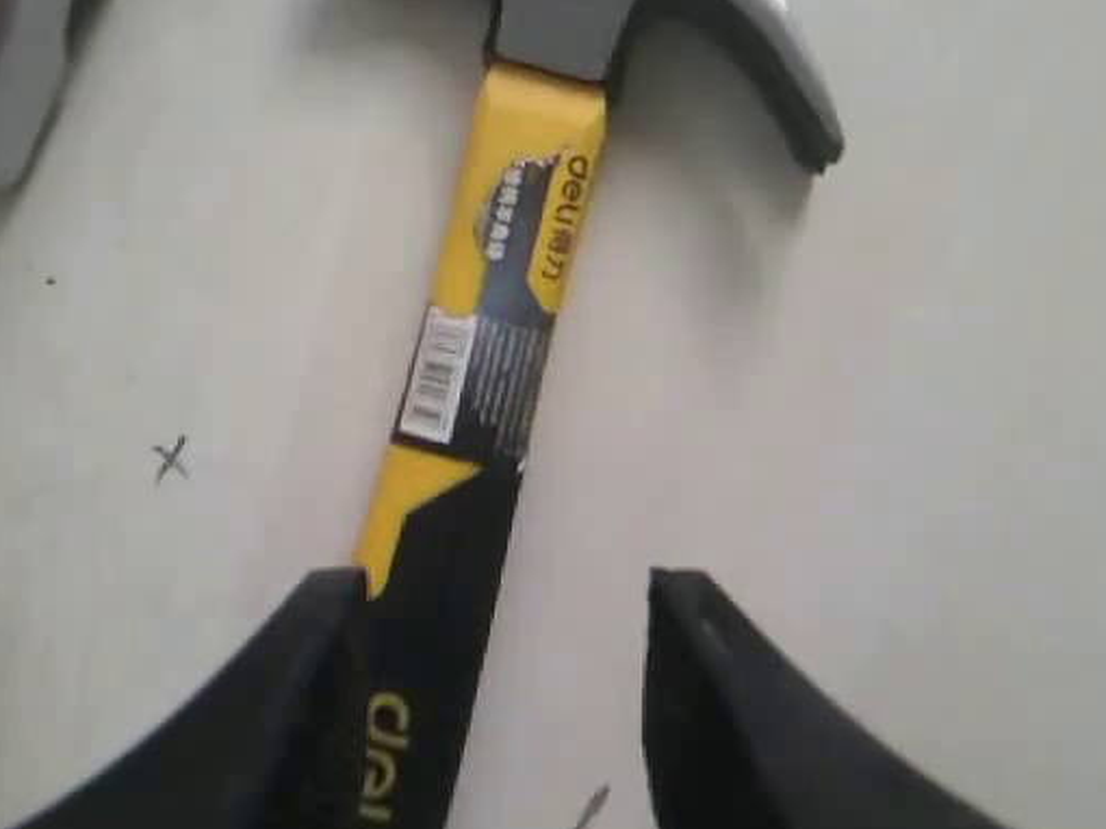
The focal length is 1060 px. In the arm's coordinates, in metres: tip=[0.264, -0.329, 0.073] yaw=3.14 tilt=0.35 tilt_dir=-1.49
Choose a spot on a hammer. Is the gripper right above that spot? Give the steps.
Hammer: pixel (504, 304)
Spot straight below the gripper: (524, 525)
Gap right in the image: about -0.004 m
Gap up in the image: about 0.041 m
Image right, in the arm's axes = (cos(yaw), sin(yaw)) = (cos(3.14), sin(3.14)) = (-1.000, 0.002)
Image up, in the arm's axes = (-sin(yaw), cos(yaw)) = (-0.002, -1.000)
Move = gap right * image right + gap up * image up = -0.004 * (-1.000, 0.002) + 0.041 * (-0.002, -1.000) = (0.004, -0.041) m
New position = tip + move = (0.264, -0.329) + (0.004, -0.041) = (0.268, -0.370) m
Length of the move = sqrt(0.004^2 + (-0.041)^2) = 0.041 m
Lined up (within 0.02 m)? 0.041 >= 0.02, so no
